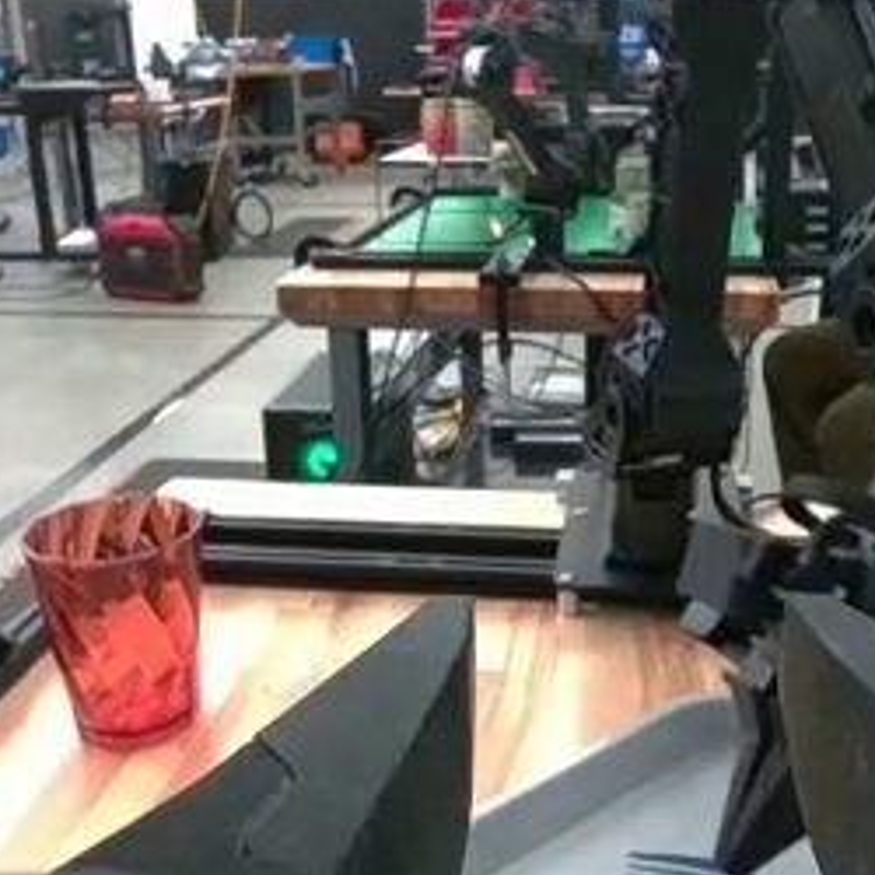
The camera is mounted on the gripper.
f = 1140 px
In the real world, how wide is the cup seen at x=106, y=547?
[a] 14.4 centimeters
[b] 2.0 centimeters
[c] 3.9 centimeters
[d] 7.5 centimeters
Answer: d
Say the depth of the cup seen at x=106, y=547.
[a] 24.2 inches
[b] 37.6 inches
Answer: a
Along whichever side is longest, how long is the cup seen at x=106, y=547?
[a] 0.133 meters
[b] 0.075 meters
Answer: a
